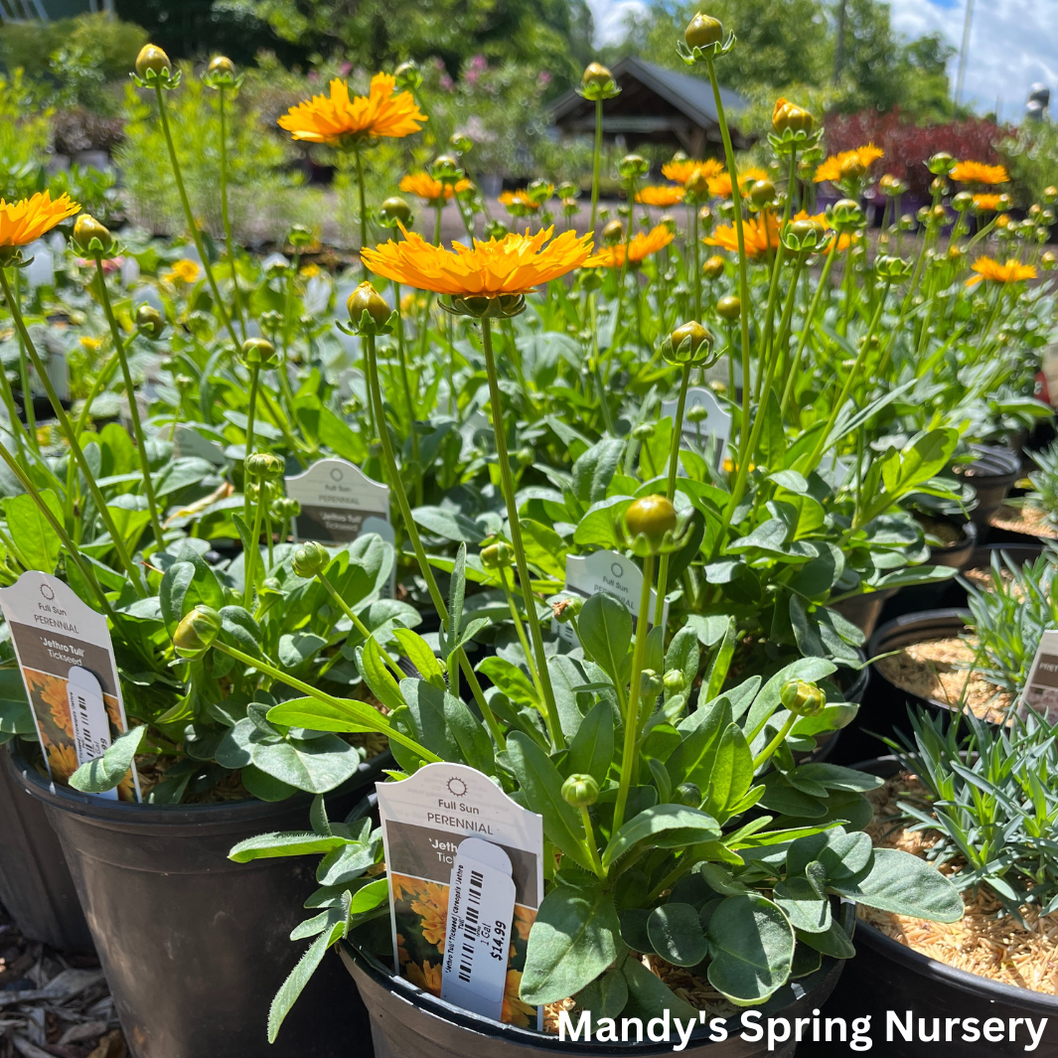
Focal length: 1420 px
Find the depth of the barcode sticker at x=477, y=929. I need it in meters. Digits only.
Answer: 0.479
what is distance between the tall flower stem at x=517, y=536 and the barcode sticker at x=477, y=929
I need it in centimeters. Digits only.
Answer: 13.6
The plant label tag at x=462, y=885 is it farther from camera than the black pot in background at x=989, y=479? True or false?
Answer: False.
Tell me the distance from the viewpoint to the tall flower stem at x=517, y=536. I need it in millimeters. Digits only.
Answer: 451
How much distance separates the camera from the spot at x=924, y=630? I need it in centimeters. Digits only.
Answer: 83.8
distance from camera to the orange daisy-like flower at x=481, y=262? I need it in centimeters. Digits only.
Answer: 42.9
